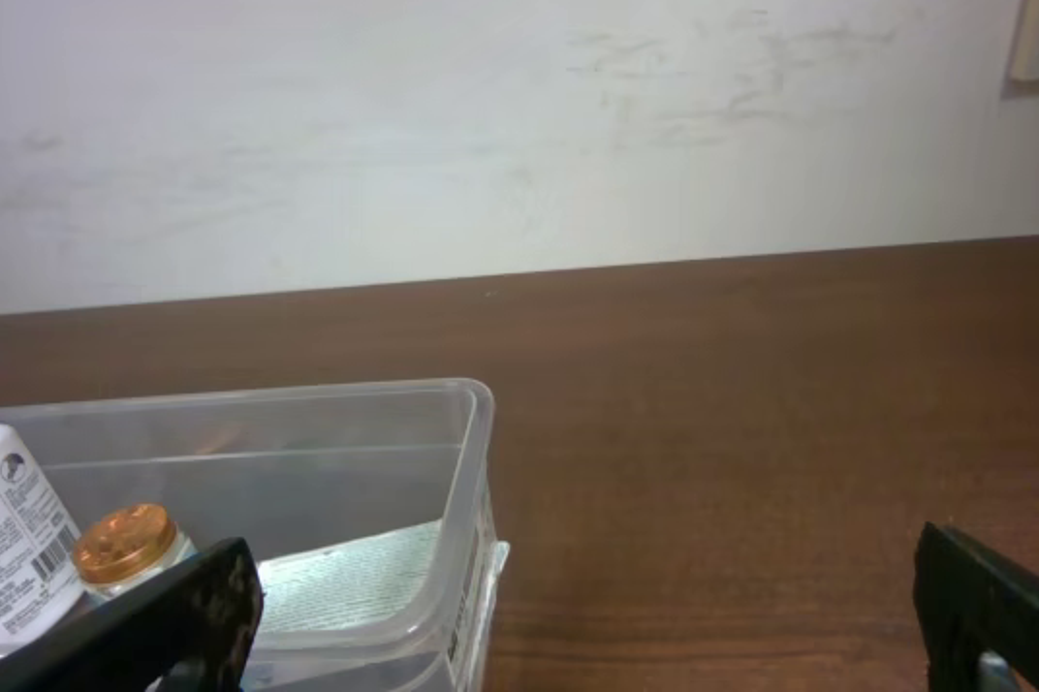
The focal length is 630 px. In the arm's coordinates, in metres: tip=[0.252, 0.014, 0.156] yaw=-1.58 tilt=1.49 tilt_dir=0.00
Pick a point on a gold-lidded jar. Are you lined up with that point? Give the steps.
Gold-lidded jar: pixel (132, 545)
Where the gripper would land if lowered vertically: below the picture
Offset right in the picture: about -0.203 m
Offset up in the picture: about 0.128 m
Picture right, in the arm's axes = (cos(yaw), sin(yaw)) = (cos(-1.58), sin(-1.58)) = (-0.009, -1.000)
Picture up, in the arm's axes = (-sin(yaw), cos(yaw)) = (1.000, -0.009)
Move = offset right * picture right + offset up * picture up = -0.203 * (-0.009, -1.000) + 0.128 * (1.000, -0.009) = (0.130, 0.202) m
Goal = tip + move = (0.252, 0.014) + (0.130, 0.202) = (0.382, 0.216) m
Distance to move = sqrt(0.130^2 + 0.202^2) = 0.240 m
Lined up (within 0.02 m)? 0.240 >= 0.02, so no
